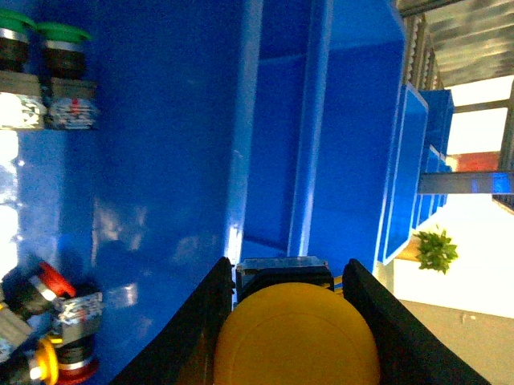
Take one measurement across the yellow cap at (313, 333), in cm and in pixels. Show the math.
Physical size ≈ 3.5 cm
Opposite edges: (219, 333), (371, 333)
Apparent size = 371 - 219 = 152 px
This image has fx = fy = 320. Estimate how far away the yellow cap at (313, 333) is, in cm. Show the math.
Depth = focal length * physical size / apparent size = 320 * 3.5 / 152 = 7.4 cm
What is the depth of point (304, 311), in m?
0.070
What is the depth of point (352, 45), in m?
0.549
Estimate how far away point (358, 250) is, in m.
0.598
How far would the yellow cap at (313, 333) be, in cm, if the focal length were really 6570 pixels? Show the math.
Depth = focal length * physical size / apparent size = 6570 * 3.5 / 152 = 151.3 cm
